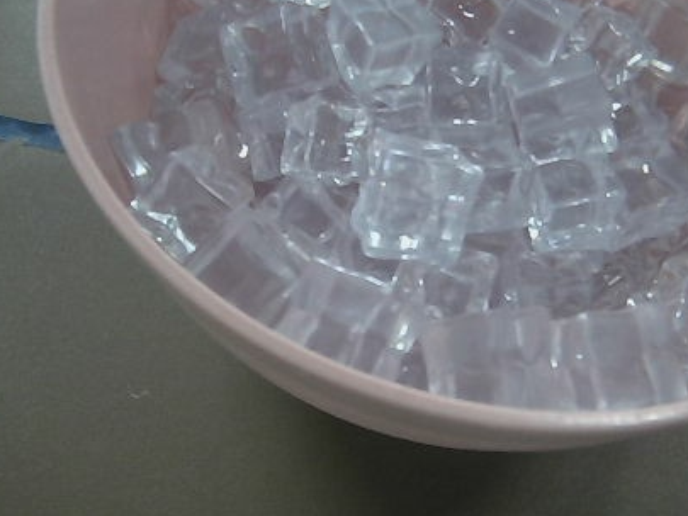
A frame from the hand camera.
What depth would a depth sensor at the camera report for point [529, 369] (millimetres)? Answer in JSON.
Answer:
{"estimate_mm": 158}
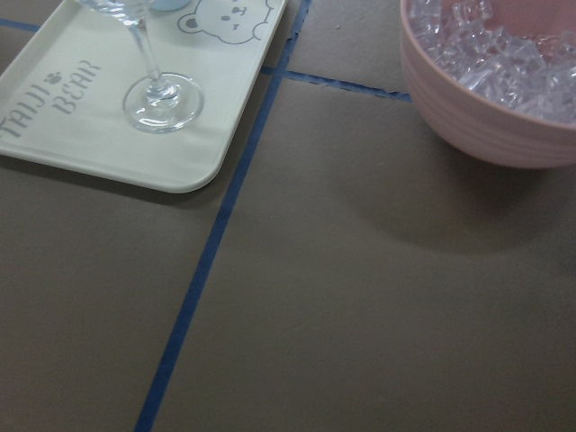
What depth would a depth sensor at the camera report for point [463, 220] (millimetres)? Answer in JSON.
Answer:
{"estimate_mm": 320}
